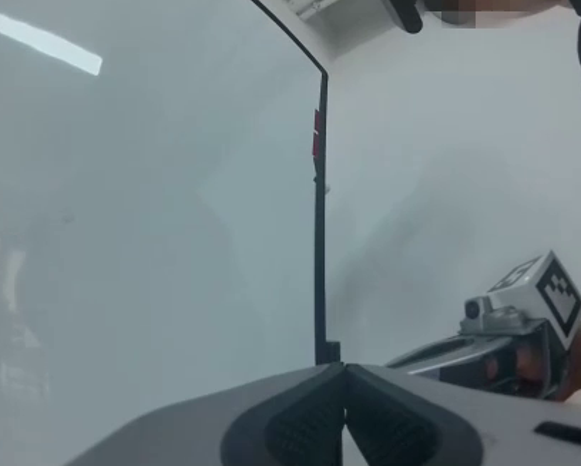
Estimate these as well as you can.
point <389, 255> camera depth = 22.9 inches
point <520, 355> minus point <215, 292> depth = -4.7 inches
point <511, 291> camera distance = 4.4 inches
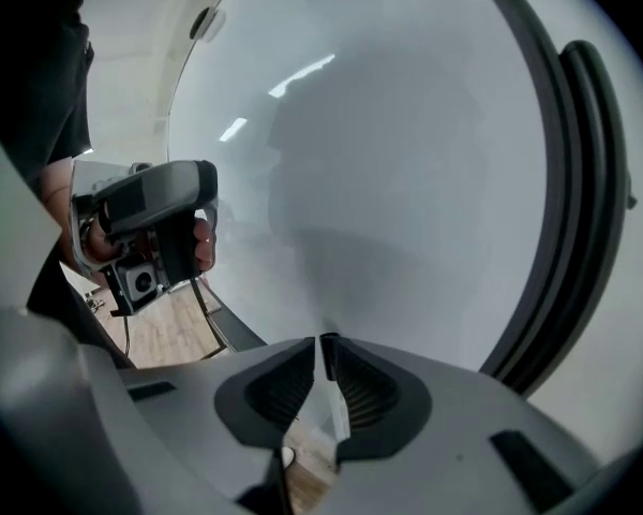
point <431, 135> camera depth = 2.4 inches
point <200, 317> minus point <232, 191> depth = 59.2 inches
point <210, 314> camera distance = 15.0 inches
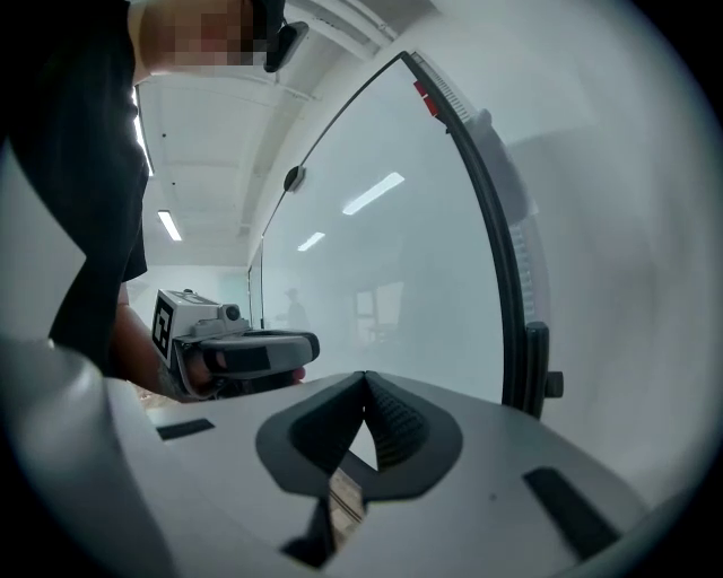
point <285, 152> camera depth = 72.5 inches
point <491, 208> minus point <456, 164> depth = -1.0 inches
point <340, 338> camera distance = 14.2 inches
